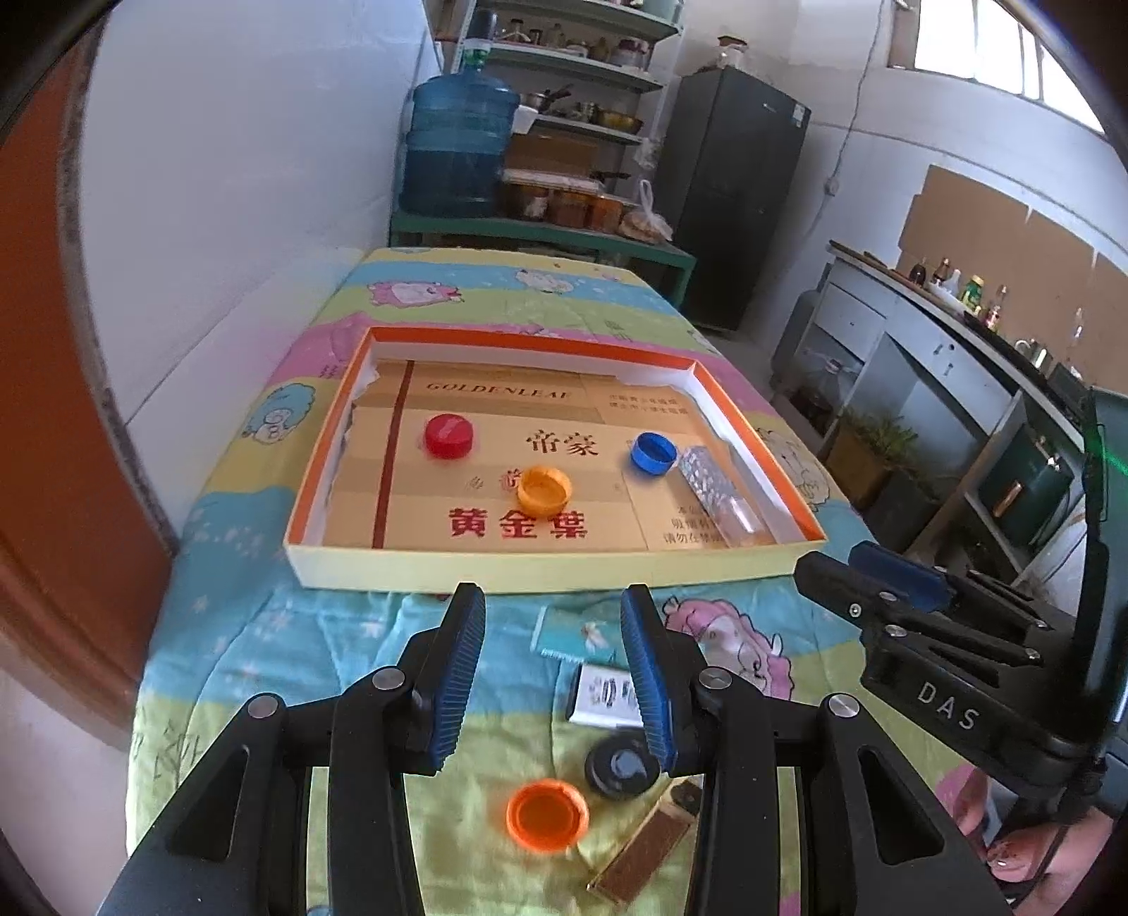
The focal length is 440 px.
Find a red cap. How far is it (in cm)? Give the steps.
Location: (448, 437)
Opposite edges: (424, 436), (472, 436)
Apparent size = 472 - 424 = 48 px
True size ≈ 2.9 cm
Depth = focal length × true size / apparent size = 440 × 2.9 / 48 = 26.6 cm
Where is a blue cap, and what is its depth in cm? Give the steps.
Location: (652, 453)
Opposite edges: (635, 442), (671, 464)
Apparent size = √((671 - 635)² + (464 - 442)²) = 42 px
True size ≈ 3.0 cm
Depth = focal length × true size / apparent size = 440 × 3.0 / 42 = 31.4 cm
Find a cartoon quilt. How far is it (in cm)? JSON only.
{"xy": [240, 631], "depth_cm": 15.5}
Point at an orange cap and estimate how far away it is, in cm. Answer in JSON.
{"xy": [546, 812], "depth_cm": 13.2}
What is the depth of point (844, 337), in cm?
118.9
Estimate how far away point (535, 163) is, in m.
0.942
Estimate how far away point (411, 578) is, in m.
0.185
